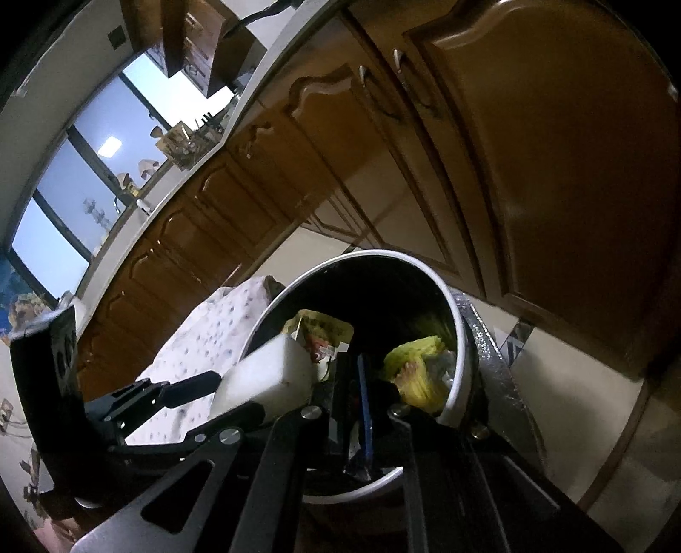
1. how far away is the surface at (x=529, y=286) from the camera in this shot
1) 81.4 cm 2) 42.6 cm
2
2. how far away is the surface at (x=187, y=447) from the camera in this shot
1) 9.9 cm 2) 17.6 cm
1
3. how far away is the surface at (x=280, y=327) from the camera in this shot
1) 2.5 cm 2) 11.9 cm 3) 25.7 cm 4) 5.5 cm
3
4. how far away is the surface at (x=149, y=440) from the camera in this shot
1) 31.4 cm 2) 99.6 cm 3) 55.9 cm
1
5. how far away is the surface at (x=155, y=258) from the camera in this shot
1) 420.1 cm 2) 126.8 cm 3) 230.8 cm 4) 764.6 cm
2
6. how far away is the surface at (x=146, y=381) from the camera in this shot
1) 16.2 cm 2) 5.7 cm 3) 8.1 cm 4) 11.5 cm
1
